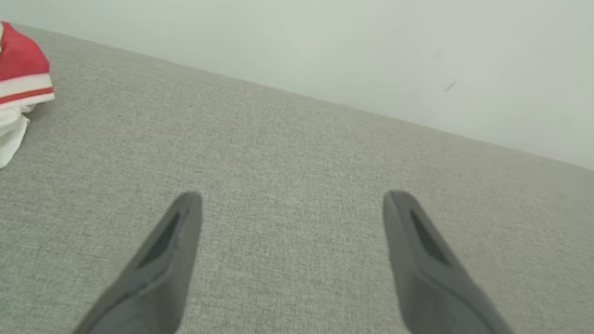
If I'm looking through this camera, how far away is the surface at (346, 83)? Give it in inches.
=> 24.0
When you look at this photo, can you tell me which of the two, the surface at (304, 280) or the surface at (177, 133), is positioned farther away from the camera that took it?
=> surface at (177, 133)
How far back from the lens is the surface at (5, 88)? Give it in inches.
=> 10.2
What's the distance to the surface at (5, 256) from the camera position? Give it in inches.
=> 7.9
